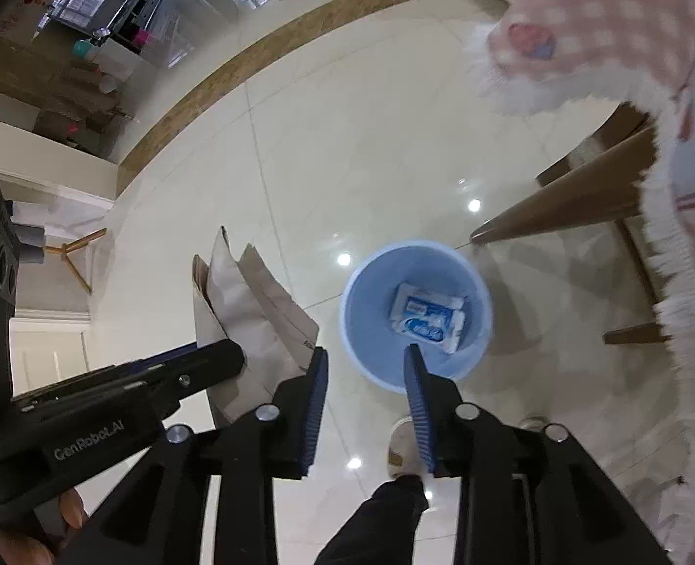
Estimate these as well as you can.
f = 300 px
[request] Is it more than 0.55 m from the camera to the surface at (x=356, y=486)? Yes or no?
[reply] yes
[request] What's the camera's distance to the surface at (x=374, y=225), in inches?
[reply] 31 in
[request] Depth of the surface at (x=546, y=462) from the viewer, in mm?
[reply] 53 mm
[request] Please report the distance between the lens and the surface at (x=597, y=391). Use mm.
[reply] 540 mm
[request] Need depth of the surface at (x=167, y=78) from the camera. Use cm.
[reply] 135 cm
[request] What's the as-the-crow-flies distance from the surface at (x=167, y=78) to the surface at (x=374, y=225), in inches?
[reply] 71 in
